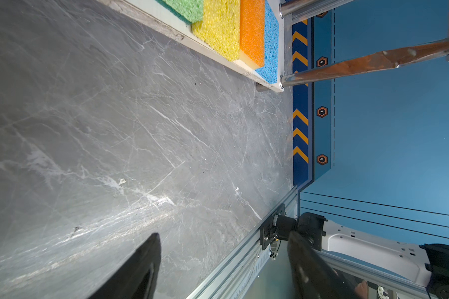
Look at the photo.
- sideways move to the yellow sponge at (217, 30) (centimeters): 0.6 left
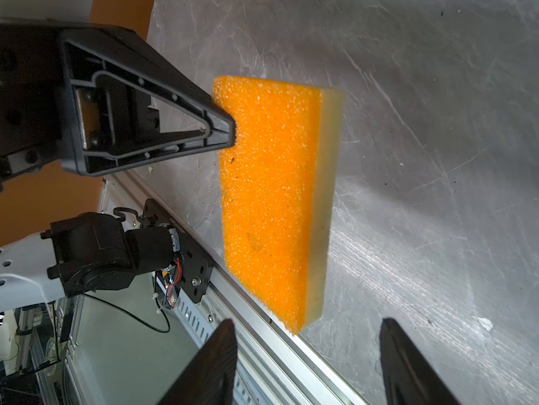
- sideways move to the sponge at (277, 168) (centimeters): 1.3 left
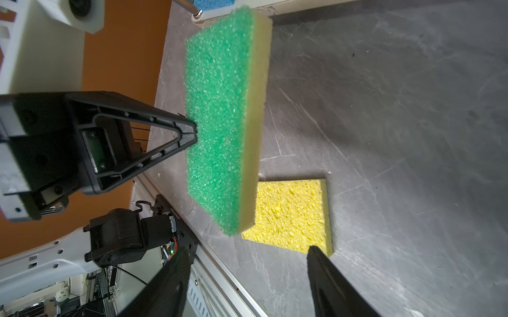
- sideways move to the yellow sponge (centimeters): 5.4 right
